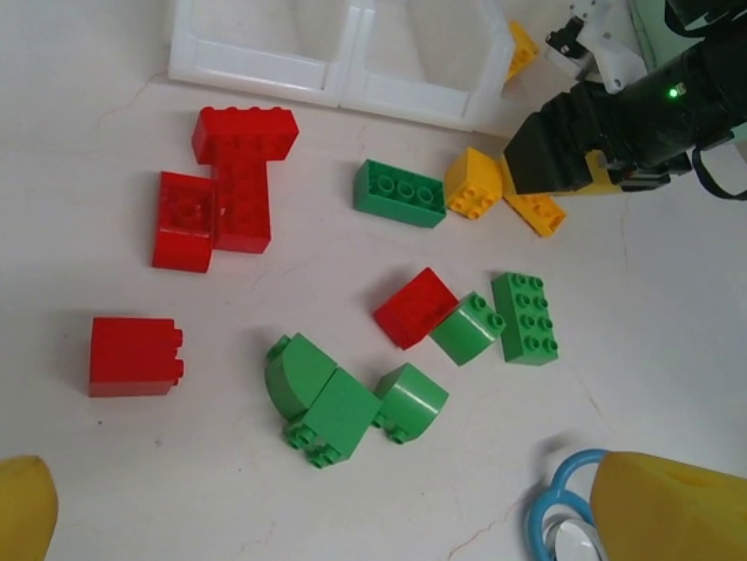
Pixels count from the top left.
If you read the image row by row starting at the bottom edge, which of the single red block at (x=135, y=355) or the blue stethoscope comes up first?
the blue stethoscope
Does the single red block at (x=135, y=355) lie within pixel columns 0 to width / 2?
yes
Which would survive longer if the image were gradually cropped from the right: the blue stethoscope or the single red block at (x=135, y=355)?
the single red block
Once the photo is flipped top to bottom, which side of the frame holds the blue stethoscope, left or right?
right
